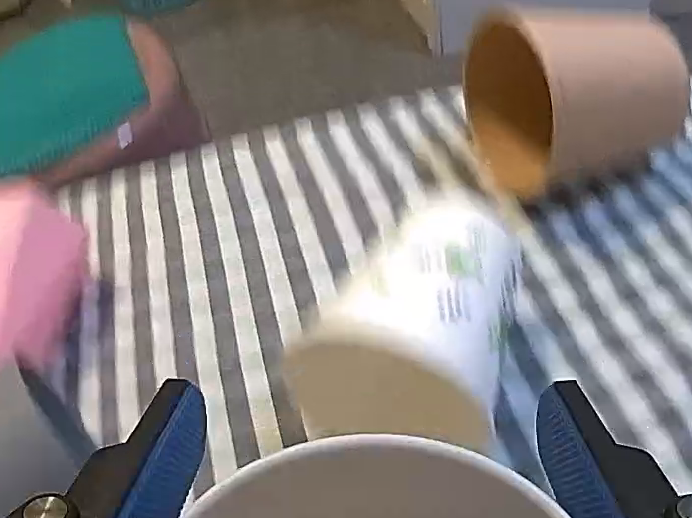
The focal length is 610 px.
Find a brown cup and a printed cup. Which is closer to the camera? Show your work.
Brown cup: pixel (577, 100), depth ≈ 23.8 cm
Printed cup: pixel (423, 319), depth ≈ 17.1 cm
Depths: 17.1 < 23.8
Answer: printed cup
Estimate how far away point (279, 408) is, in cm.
22.8
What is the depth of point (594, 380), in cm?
21.9
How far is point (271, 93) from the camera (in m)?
1.370
